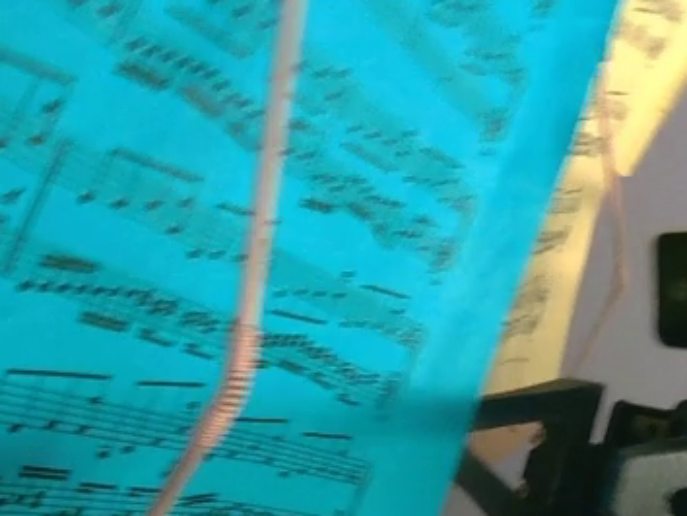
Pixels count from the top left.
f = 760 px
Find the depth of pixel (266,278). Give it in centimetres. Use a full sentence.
Looking through the camera, pixel (266,278) is about 16.7 centimetres away.

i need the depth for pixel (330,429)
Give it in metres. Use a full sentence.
Pixel (330,429) appears at a camera distance of 0.190 metres.

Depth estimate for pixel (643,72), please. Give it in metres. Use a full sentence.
Pixel (643,72) sits 0.334 metres from the camera.

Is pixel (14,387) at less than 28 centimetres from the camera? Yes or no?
yes

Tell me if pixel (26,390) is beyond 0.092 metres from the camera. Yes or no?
yes

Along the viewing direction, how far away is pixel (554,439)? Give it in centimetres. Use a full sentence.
The depth of pixel (554,439) is 25.6 centimetres.

